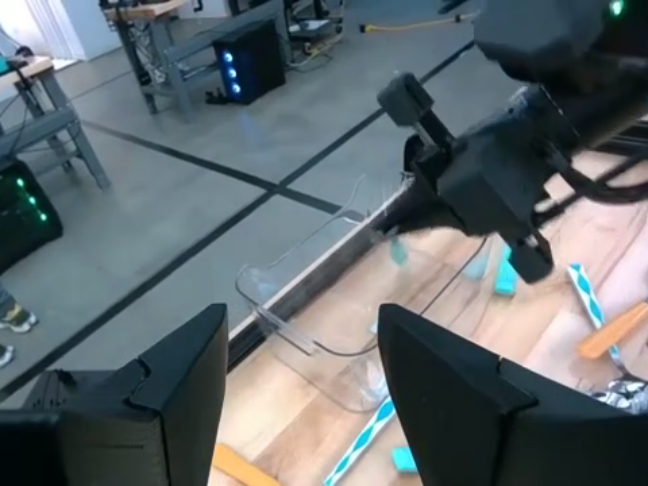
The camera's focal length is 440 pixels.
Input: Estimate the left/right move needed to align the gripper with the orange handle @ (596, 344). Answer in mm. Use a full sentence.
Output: The off-center distance of the orange handle @ (596, 344) from the gripper centerline is 297 millimetres to the right.
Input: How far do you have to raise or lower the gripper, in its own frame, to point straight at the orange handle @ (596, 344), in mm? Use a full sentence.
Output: In the gripper's frame, the orange handle @ (596, 344) sits relative to its pointing line, up or down, at 166 millimetres down.
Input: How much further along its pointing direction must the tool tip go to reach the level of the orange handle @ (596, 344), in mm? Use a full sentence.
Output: Depth-wise, along the approach, the orange handle @ (596, 344) lies in front of the fingers by 249 millimetres.
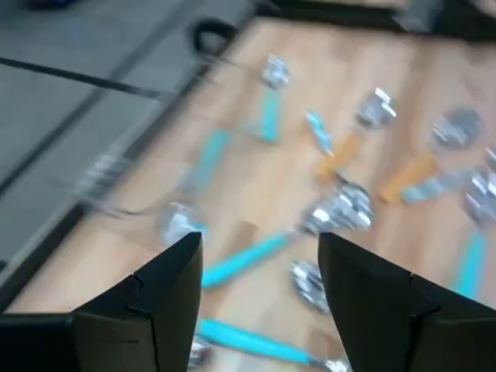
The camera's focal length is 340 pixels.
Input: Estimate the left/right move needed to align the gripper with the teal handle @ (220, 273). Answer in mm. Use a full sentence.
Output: The off-center distance of the teal handle @ (220, 273) from the gripper centerline is 21 millimetres to the left.
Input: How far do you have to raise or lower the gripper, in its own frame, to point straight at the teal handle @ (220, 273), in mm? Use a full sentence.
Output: In the gripper's frame, the teal handle @ (220, 273) sits relative to its pointing line, up or down, at 160 millimetres down.
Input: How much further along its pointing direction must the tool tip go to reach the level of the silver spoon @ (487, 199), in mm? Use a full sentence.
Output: Depth-wise, along the approach, the silver spoon @ (487, 199) lies in front of the fingers by 254 millimetres.
